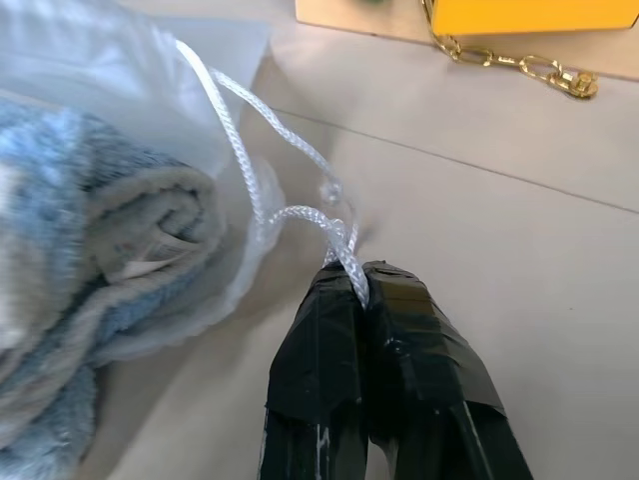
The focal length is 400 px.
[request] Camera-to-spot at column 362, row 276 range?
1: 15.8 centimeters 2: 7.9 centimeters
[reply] 2
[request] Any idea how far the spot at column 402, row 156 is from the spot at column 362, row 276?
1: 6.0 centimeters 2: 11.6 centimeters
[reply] 2
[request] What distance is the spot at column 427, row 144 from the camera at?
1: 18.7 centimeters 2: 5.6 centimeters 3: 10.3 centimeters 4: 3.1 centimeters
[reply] 1
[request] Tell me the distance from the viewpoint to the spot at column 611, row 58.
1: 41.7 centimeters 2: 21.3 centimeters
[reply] 2
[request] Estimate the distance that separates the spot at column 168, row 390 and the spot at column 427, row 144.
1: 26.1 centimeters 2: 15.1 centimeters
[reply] 2
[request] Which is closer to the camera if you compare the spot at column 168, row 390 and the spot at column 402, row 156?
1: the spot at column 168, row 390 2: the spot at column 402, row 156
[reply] 1
